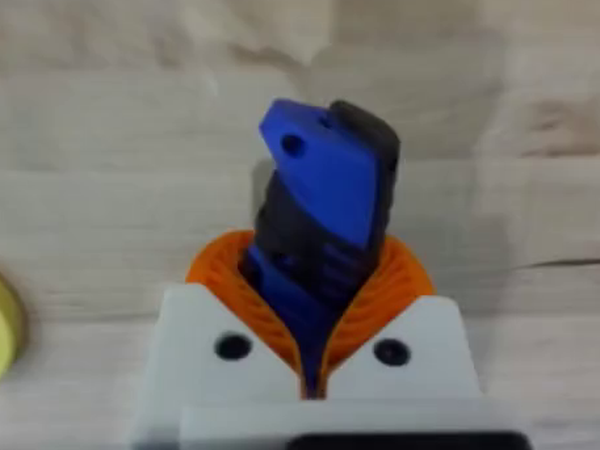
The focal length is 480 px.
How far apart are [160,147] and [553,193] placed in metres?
0.205

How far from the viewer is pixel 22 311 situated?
28.0 cm

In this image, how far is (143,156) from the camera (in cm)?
24.3

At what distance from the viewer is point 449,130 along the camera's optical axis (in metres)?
0.239

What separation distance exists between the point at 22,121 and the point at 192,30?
0.317 feet

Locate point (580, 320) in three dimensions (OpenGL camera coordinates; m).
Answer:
(0.166, -0.057, -0.286)

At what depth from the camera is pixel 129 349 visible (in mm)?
291

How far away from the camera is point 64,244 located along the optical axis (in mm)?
263

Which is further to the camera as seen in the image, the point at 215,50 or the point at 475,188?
the point at 475,188

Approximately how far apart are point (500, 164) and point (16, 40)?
9.50 inches

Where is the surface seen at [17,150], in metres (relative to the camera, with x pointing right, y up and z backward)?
(-0.143, 0.038, -0.241)

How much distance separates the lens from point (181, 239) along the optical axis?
262 mm

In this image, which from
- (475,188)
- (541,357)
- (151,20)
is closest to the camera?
(151,20)

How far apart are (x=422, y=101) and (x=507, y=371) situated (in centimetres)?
17.9

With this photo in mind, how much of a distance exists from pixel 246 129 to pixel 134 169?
0.062 m

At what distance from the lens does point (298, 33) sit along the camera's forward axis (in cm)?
21.9

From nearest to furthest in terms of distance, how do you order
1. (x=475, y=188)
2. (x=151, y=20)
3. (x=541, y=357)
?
1. (x=151, y=20)
2. (x=475, y=188)
3. (x=541, y=357)

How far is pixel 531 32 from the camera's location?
22.0 centimetres

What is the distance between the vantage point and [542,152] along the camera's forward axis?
244mm

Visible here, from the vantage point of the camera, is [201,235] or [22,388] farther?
[22,388]

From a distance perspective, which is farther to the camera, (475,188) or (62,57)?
(475,188)

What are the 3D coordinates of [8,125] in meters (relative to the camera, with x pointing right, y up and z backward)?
(-0.144, 0.049, -0.236)

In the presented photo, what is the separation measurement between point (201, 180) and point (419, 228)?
119 millimetres
